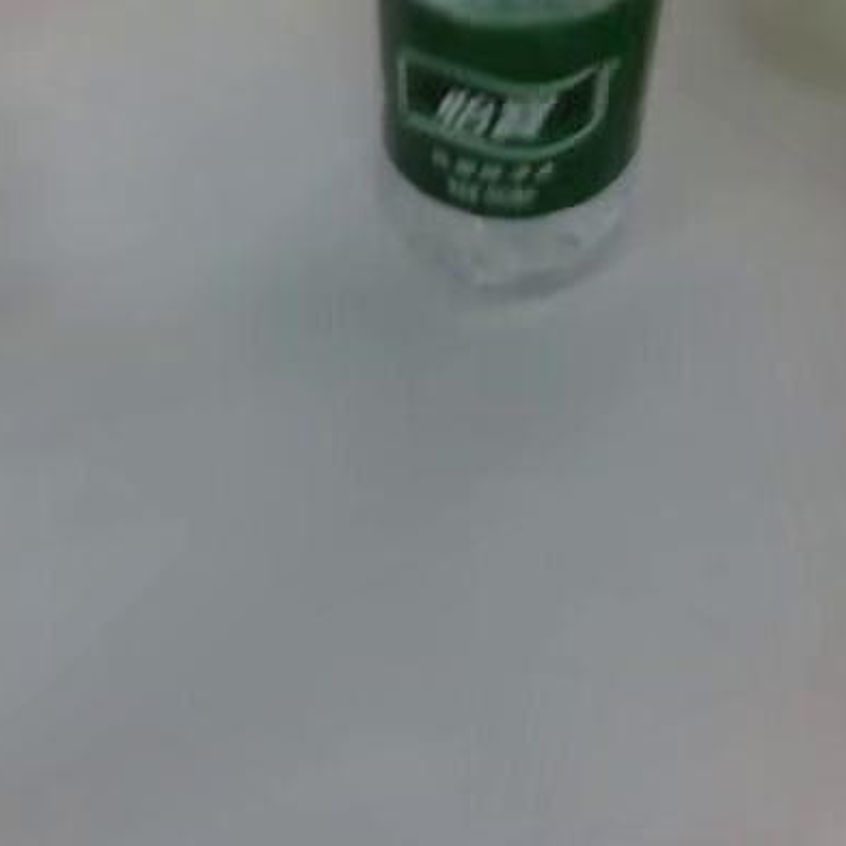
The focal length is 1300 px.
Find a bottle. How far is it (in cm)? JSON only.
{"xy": [512, 96], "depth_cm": 26.5}
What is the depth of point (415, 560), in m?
0.286
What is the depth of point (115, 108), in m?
0.362
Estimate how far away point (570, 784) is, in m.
0.259
